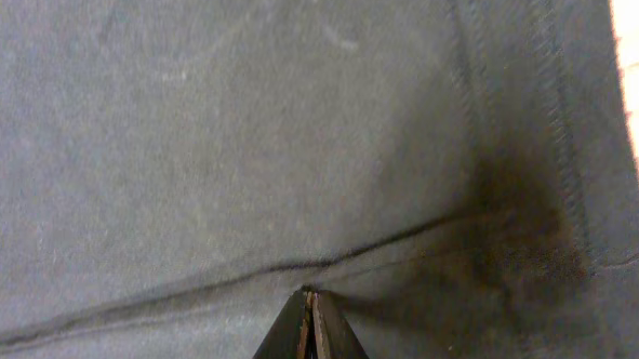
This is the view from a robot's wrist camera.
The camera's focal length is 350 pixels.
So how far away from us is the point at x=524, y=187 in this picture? about 0.100 m
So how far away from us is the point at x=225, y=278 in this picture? about 0.129 m
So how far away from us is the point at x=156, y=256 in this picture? about 0.137 m
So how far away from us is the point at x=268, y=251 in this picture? about 0.123 m
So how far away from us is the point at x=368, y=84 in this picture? about 0.110 m
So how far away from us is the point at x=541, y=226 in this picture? about 0.100 m
